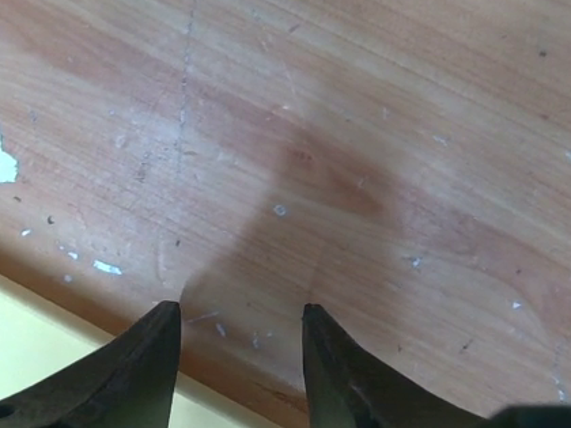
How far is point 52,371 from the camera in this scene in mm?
156

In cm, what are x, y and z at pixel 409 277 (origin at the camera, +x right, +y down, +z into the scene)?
(3.4, 1.8, 14.5)

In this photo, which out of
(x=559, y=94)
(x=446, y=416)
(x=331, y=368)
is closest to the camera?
(x=446, y=416)

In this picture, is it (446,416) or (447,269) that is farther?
(447,269)

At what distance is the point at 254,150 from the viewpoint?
0.465 ft

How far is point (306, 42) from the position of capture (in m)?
0.135

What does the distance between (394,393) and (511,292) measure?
0.246 ft

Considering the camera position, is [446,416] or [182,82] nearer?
[446,416]

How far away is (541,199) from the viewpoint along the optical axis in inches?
5.43

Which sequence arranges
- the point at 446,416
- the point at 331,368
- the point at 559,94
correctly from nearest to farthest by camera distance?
the point at 446,416 → the point at 331,368 → the point at 559,94

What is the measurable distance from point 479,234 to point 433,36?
0.170 feet

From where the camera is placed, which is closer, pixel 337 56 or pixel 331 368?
pixel 331 368

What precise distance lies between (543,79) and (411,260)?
0.055 metres

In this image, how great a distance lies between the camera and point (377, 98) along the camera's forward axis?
0.137 m

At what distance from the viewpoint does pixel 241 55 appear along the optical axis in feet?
0.450

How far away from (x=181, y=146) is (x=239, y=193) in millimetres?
20

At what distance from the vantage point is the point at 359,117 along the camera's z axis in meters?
0.138

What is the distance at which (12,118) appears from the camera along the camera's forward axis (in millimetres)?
146

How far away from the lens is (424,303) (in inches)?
5.77

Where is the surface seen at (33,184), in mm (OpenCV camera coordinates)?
(-72, -9, 149)

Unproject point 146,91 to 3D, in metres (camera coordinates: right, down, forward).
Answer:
(-0.037, -0.032, 0.141)

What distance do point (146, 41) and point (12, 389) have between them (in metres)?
0.113

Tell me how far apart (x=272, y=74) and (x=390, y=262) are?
59mm
